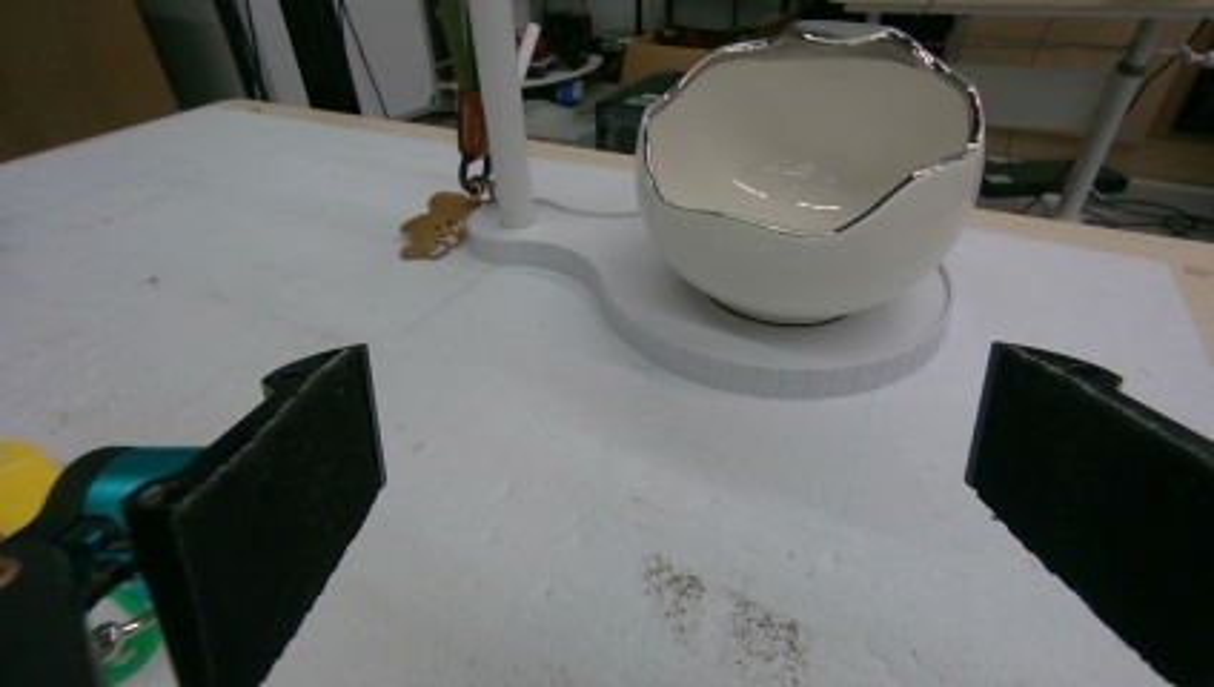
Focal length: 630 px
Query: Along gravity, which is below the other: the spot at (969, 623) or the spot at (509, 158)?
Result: spot at (969, 623)
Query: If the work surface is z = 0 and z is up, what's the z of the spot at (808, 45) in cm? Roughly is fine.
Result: 11
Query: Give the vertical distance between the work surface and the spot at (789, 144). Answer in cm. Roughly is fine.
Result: 7
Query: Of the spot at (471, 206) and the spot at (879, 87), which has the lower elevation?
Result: spot at (471, 206)
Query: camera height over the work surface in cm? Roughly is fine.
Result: 17
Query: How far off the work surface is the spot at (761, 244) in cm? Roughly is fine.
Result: 6
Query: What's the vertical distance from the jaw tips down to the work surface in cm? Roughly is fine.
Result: 10
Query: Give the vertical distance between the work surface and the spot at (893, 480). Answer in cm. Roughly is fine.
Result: 0
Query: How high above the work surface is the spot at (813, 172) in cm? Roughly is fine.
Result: 5
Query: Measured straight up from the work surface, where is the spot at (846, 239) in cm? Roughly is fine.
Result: 7
